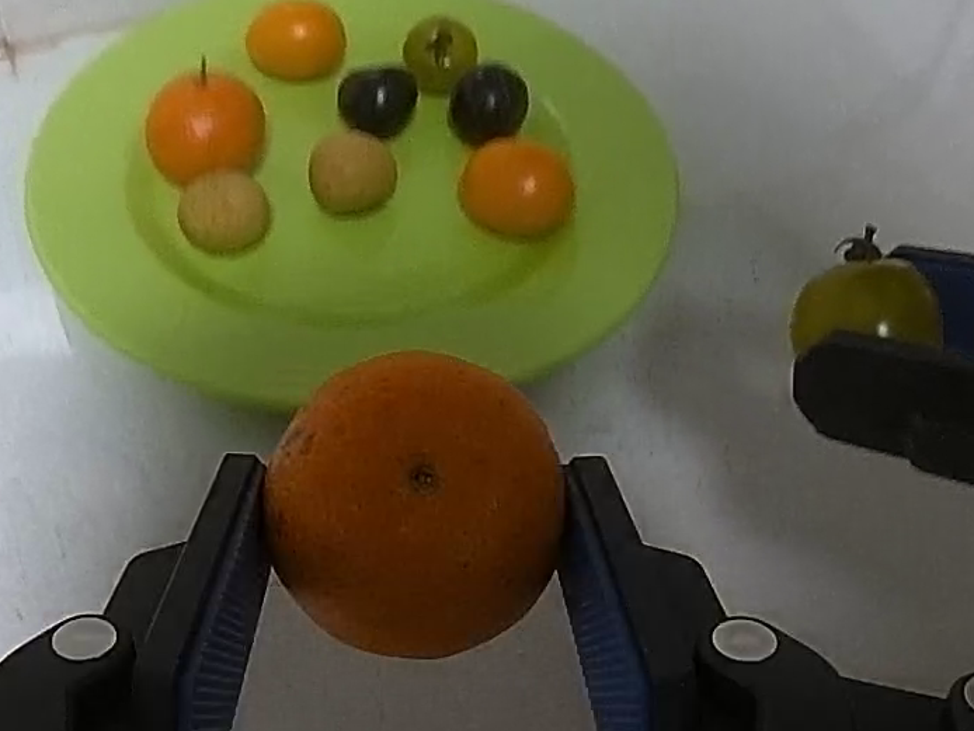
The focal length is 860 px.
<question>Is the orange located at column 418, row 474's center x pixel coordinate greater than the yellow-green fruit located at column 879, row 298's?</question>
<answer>No</answer>
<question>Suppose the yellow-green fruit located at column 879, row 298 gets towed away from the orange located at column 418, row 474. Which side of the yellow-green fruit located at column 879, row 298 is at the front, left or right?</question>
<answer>Right</answer>
